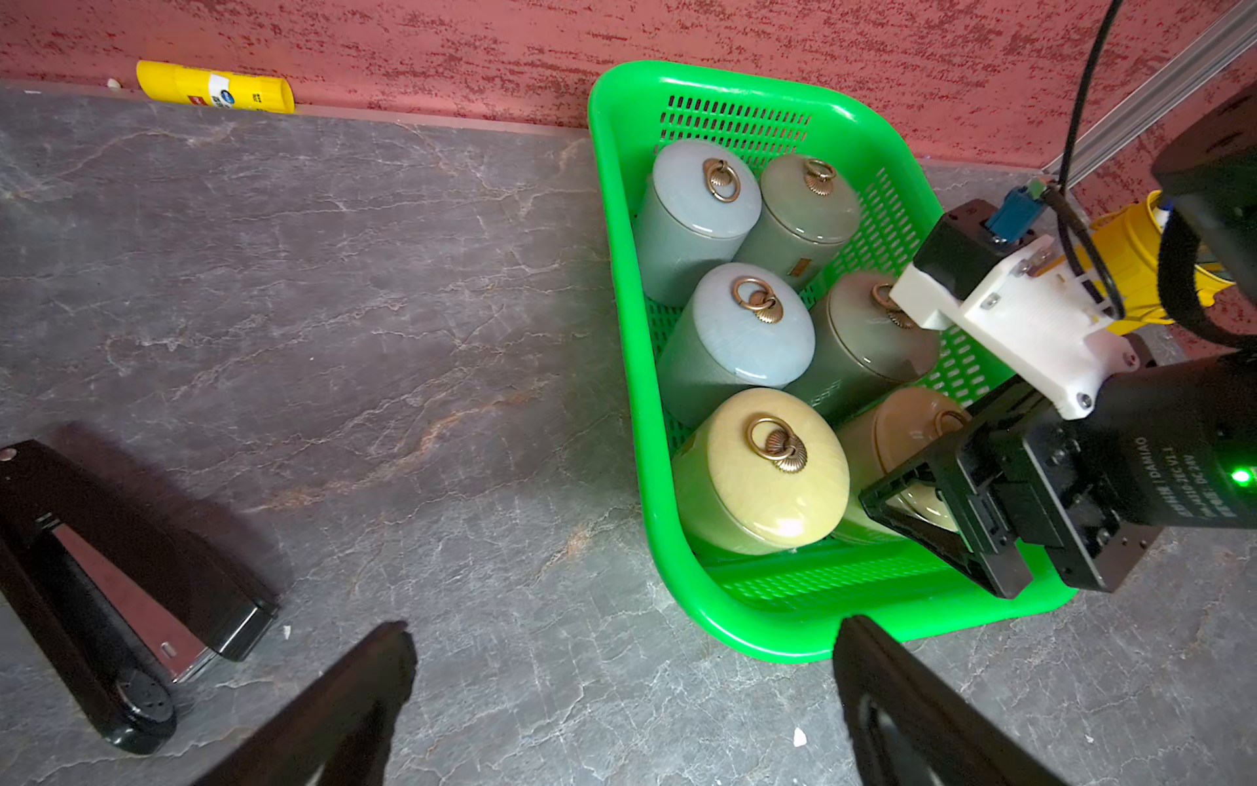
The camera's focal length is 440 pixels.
gripper opening for the tea canister at pixel column 700, row 203 ... 0.072m.
nearer the camera, the tea canister at pixel column 700, row 203 or the yellow glue stick ... The tea canister.
measured depth of the bright green rectangular plastic basket ... 0.208m.
